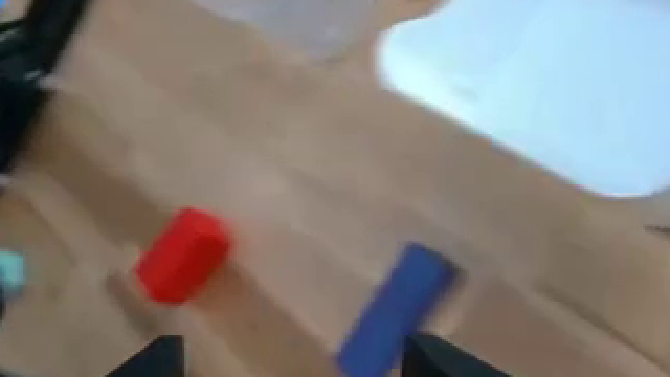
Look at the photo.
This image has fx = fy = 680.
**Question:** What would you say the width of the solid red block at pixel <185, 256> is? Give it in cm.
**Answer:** I'd say 4.1cm.

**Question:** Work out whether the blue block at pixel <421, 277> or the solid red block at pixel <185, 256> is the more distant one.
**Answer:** The solid red block, it's more distant.

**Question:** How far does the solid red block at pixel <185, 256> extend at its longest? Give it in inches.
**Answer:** Maybe 2.5in.

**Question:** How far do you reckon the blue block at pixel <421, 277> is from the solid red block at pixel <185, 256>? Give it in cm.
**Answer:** About 15.5cm, straight-line.

